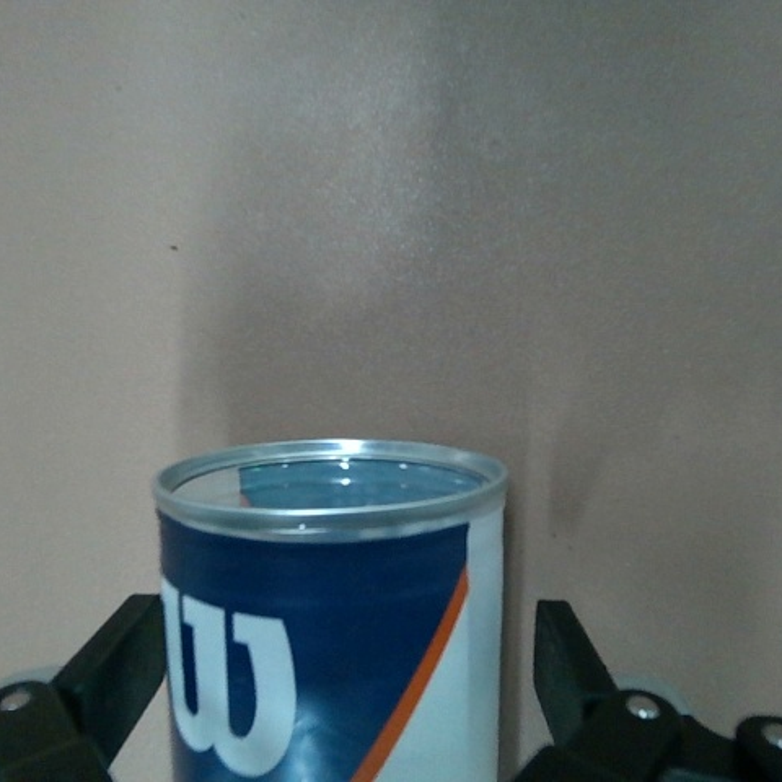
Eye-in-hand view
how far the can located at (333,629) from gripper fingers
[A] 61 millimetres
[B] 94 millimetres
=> A
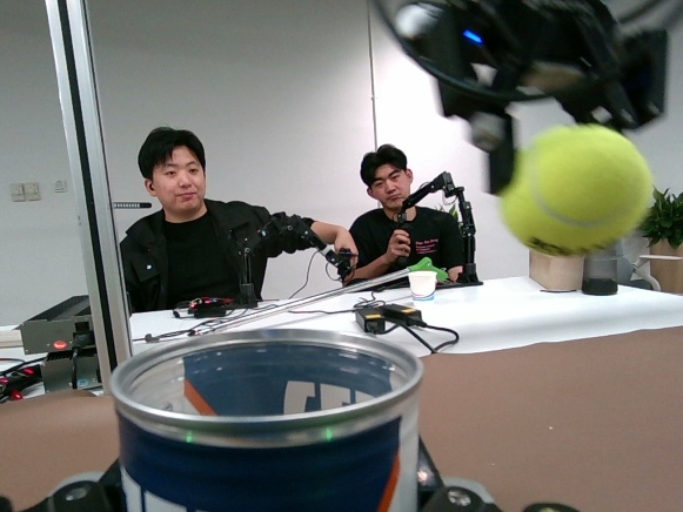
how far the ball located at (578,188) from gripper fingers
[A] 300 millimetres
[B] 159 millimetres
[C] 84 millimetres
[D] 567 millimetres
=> A
